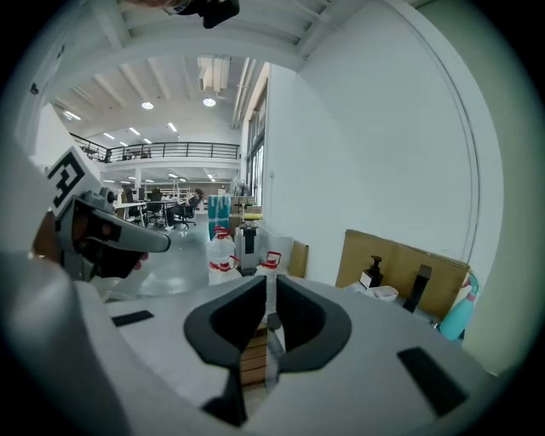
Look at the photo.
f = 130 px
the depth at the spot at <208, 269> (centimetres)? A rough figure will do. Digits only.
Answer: 136
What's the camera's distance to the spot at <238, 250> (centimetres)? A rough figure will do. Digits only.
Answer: 121
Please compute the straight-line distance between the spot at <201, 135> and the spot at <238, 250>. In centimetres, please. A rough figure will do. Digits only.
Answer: 570
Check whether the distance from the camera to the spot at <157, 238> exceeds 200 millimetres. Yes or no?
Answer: No
